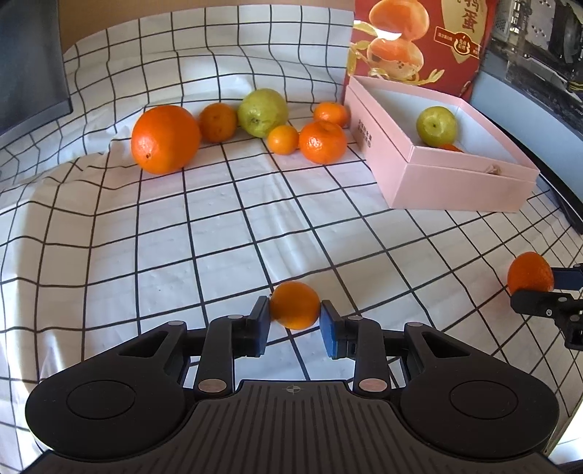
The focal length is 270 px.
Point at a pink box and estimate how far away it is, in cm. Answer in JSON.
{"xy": [415, 175], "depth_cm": 21.3}
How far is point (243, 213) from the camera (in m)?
0.229
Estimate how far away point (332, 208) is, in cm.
23.9
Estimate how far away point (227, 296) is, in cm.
17.8
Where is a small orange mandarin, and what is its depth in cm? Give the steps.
Position in the image: (282, 139)
Edges: (267, 139), (298, 139)
Span in the image = 298 − 267 = 31 px
Real span ≈ 3.3 cm
Depth = focal length × real span ÷ span in the image = 270 × 3.3 ÷ 31 = 28.7 cm
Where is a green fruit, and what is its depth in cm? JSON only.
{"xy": [262, 111], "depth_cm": 27.3}
